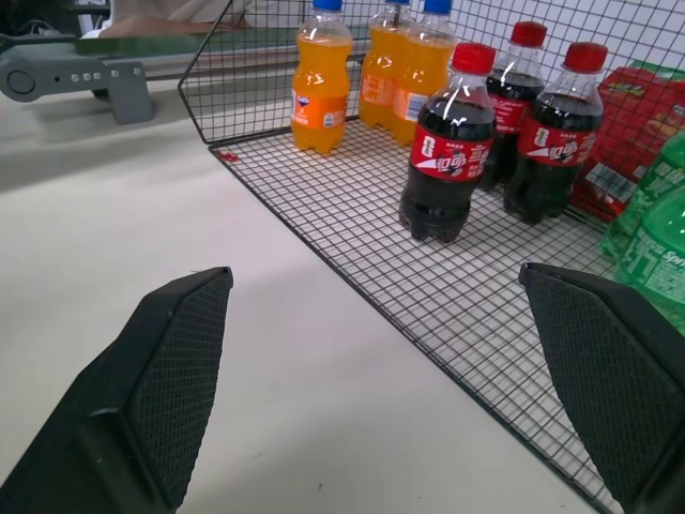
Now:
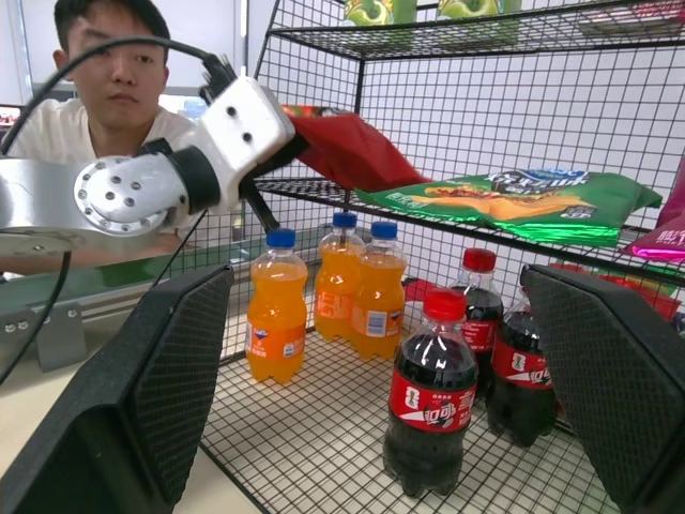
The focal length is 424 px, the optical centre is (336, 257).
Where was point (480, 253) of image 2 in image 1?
[532, 26]
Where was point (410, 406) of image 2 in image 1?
[425, 154]
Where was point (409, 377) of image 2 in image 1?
[428, 128]
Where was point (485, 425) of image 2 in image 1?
[500, 205]
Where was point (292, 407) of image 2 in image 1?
[327, 171]
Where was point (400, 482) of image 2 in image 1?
[410, 227]
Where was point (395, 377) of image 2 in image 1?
[416, 129]
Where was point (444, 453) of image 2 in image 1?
[451, 203]
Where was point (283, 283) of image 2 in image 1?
[327, 49]
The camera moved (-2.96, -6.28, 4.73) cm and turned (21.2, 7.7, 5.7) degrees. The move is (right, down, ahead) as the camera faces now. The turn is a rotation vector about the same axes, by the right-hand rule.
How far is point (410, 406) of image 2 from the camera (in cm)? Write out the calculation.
Same point in image 1: (425, 154)
Lens distortion: small
Without the rotation = (425, 154) rotated by (-21.2, -7.7, -5.7) degrees = (362, 308)
Shift in y = 308 − 406 = -98 px
Pixels from centre = 308 − 257 = 51 px
Depth = (focal length × move down − pixels from centre × move ahead) ÷ shift = (424 × (-6.28) − 51 × 4.73) ÷ (-98) = (-2662.72 − 241.23) ÷ (-98) = -2903.95 ÷ (-98) = 29.6 cm
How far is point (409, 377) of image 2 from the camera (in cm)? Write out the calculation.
Same point in image 1: (428, 128)
Lens distortion: small
Without the rotation = (428, 128) rotated by (-21.2, -7.7, -5.7) degrees = (362, 284)
Shift in y = 284 − 377 = -93 px
Pixels from centre = 284 − 257 = 27 px
Depth = (focal length × move down − pixels from centre × move ahead) ÷ shift = (424 × (-6.28) − 27 × 4.73) ÷ (-93) = (-2662.72 − 127.71) ÷ (-93) = -2790.43 ÷ (-93) = 30.0 cm
